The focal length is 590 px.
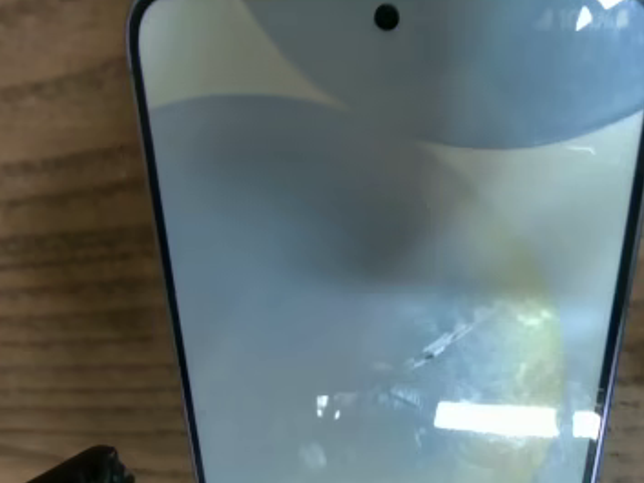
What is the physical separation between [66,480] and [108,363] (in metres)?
0.037

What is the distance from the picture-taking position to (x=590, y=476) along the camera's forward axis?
3.99 inches

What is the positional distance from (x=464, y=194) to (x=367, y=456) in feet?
0.171

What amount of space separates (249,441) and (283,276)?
0.035 metres

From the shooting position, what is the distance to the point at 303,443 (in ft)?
0.355

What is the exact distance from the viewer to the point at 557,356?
93 mm

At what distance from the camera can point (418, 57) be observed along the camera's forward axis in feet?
0.268

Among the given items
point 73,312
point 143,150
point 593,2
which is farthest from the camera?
point 73,312

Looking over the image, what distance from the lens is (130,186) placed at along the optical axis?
0.347ft

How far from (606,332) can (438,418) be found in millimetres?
32

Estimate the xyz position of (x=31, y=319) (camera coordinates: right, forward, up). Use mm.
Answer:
(-55, 119, -15)

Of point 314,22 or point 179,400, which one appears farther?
point 179,400

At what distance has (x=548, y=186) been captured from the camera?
0.277 feet

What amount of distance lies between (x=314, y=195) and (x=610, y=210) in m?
0.044

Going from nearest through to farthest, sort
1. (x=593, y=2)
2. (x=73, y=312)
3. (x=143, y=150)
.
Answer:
1. (x=593, y=2)
2. (x=143, y=150)
3. (x=73, y=312)

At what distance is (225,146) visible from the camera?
0.300 ft

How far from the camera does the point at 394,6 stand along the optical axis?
80 mm

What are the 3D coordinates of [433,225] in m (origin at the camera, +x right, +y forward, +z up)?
(0.017, 0.090, 0.002)

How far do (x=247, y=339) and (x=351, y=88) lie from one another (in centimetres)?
4.5

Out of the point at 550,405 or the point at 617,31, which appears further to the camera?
the point at 550,405

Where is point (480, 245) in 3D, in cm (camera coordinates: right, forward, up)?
(2.4, 8.9, -0.1)

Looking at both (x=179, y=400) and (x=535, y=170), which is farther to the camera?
(x=179, y=400)

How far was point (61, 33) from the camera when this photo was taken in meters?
0.099
